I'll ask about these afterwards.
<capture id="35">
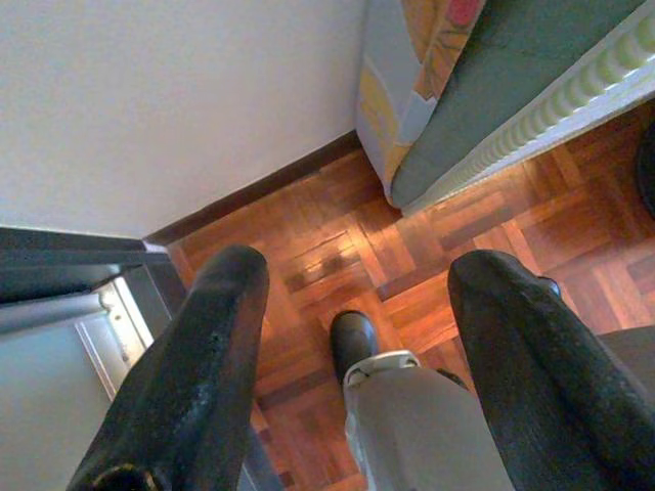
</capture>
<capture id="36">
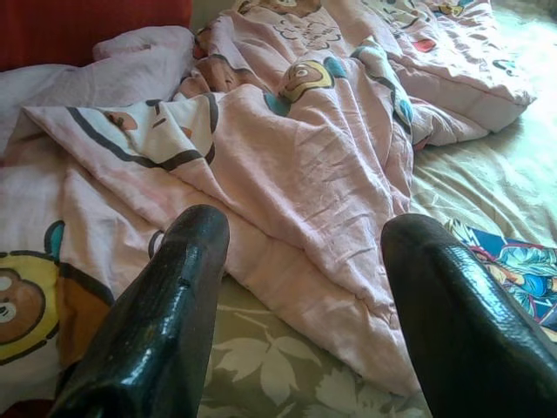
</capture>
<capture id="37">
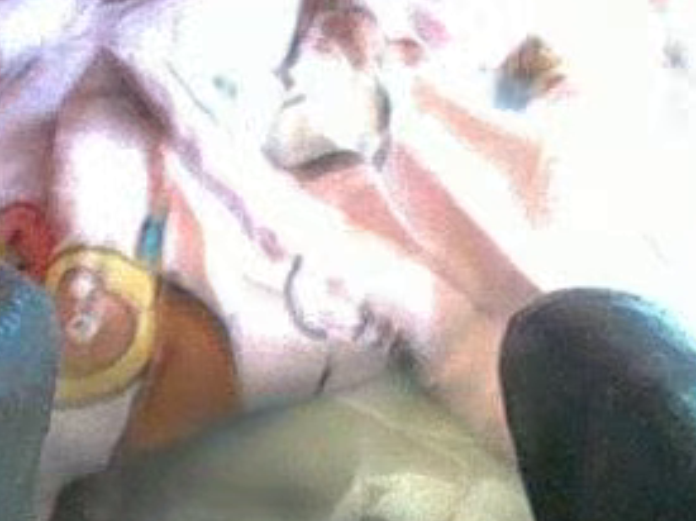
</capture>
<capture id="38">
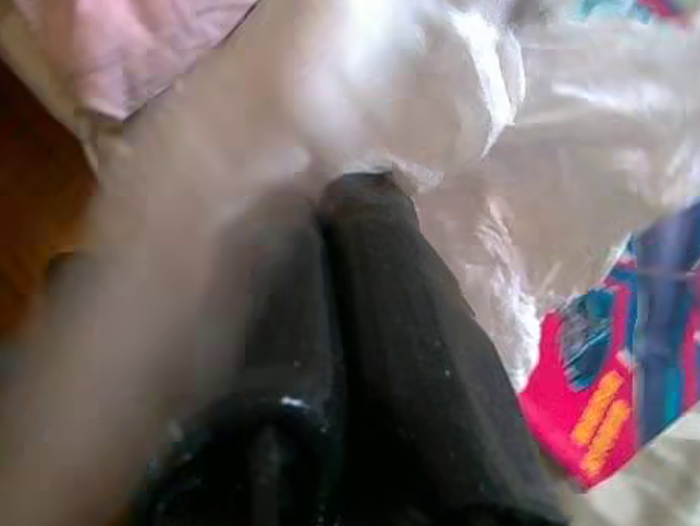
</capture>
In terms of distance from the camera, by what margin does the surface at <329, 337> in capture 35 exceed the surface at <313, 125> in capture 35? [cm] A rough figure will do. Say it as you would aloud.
twenty-two centimetres

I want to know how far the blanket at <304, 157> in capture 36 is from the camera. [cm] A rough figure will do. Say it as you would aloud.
thirty-two centimetres

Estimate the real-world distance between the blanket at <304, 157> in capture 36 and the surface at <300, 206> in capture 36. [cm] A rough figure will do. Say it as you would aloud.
five centimetres

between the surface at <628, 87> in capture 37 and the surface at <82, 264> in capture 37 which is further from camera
the surface at <628, 87> in capture 37

